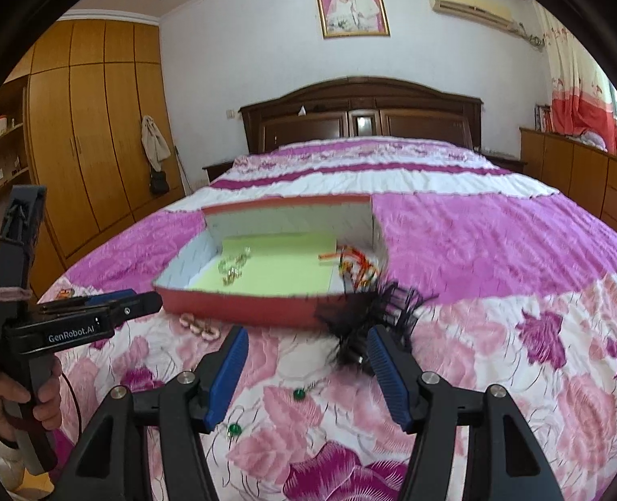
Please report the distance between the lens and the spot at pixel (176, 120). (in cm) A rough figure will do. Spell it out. two hundred four centimetres
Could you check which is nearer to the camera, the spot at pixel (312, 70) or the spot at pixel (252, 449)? the spot at pixel (252, 449)
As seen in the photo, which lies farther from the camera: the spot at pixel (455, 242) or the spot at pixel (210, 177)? the spot at pixel (210, 177)
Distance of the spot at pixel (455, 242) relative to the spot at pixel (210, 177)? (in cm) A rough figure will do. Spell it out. two hundred two centimetres
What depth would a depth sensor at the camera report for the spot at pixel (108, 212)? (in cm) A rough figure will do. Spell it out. one hundred fifty centimetres
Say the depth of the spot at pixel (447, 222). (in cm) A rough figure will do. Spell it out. thirty-eight centimetres
